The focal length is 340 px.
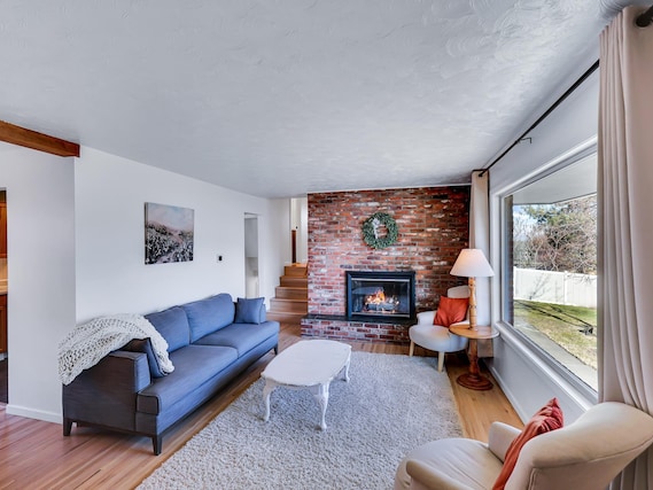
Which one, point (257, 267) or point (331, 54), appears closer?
point (331, 54)

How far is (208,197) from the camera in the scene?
4522 mm

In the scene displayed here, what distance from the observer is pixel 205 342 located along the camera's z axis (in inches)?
138

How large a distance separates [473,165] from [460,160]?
1.19 feet

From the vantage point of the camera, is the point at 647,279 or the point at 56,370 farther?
the point at 56,370

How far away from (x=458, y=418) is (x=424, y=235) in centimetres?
280

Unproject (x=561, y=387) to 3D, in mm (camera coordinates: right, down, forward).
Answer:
(1419, 860, 2105)

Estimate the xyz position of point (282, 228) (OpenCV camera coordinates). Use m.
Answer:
(-0.95, -0.35, 7.17)

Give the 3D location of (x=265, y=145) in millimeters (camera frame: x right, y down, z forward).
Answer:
(-512, -834, 2790)

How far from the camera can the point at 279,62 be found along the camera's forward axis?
1523 millimetres

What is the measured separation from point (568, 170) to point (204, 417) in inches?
129

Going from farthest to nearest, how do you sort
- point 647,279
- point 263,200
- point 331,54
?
point 263,200 → point 331,54 → point 647,279

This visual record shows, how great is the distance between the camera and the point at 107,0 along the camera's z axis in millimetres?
1094

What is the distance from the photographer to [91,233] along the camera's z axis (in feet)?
9.12

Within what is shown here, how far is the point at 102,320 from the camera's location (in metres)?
2.63

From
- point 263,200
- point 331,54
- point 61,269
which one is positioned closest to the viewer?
point 331,54

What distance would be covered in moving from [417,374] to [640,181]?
306 centimetres

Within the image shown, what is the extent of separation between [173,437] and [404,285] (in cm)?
370

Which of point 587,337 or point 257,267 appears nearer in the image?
point 587,337

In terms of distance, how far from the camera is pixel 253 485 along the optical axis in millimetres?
2001

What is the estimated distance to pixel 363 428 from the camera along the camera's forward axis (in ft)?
8.66

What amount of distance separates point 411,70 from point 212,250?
3719 millimetres

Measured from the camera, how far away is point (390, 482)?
2.05m
